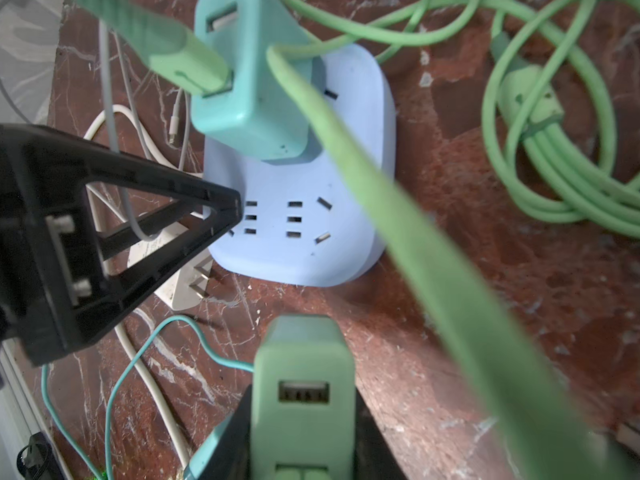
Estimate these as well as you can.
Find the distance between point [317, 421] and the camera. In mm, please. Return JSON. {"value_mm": 65}
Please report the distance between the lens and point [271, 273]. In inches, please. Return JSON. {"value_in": 5.0}
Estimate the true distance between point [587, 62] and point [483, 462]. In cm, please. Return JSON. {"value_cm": 14.6}
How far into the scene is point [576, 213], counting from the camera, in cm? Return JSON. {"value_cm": 10.3}
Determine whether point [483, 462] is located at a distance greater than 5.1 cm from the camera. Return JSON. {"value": true}
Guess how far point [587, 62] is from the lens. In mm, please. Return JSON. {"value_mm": 101}
